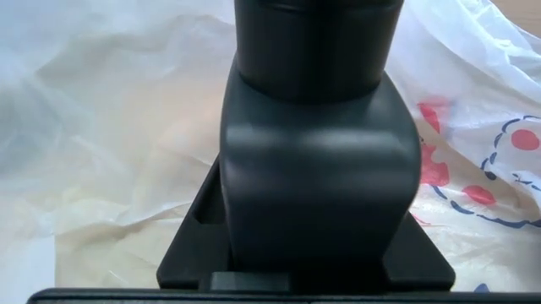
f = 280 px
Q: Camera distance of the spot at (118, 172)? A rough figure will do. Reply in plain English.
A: Close to 152mm.
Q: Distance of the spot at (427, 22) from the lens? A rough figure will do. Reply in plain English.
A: Looks like 157mm.
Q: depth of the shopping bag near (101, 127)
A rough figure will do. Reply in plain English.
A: 142mm from the camera.
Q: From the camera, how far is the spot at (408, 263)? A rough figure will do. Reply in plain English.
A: It's 71mm away.
